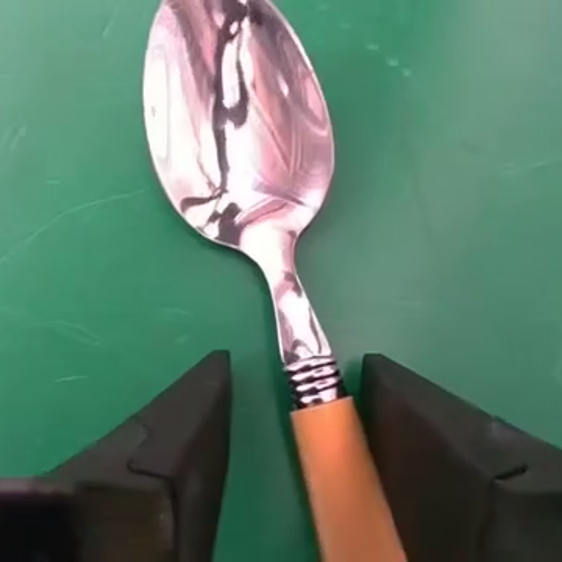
In which direction, leftward or rightward from the camera, would a sideways sweep of the orange handle at pixel x=341, y=492 bring it into contact with the orange-handled spoon at pixel x=245, y=149?
leftward
If a detector's box for the orange-handled spoon at pixel x=245, y=149 landed squarely on the orange handle at pixel x=341, y=492, is the box displaced to the left or right of where it belongs?
right
